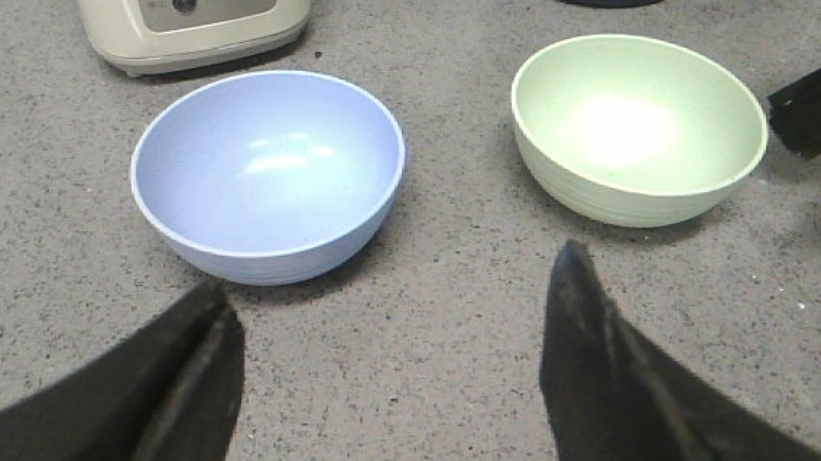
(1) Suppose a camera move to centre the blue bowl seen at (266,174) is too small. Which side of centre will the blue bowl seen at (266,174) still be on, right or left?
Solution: left
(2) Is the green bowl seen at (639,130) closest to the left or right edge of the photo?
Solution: right
